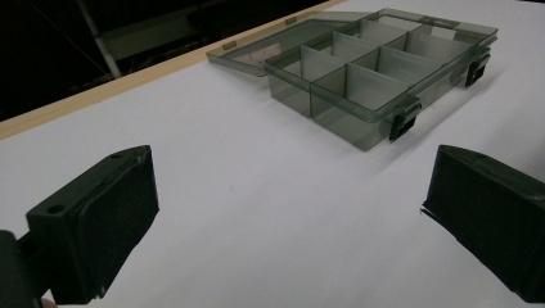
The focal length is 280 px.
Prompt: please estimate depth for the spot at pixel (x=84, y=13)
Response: Depth: 1.248 meters.

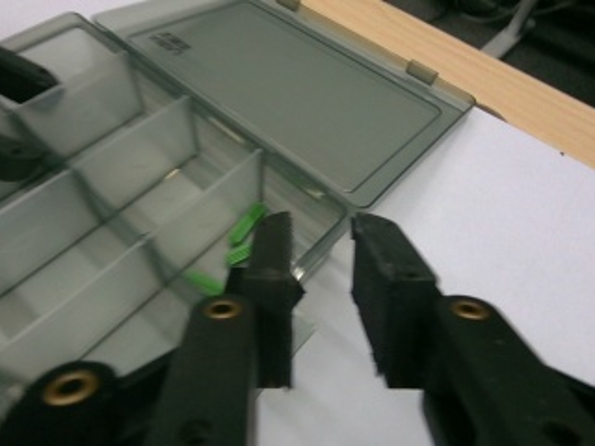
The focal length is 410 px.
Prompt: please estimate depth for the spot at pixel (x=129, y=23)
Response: Depth: 0.259 meters.

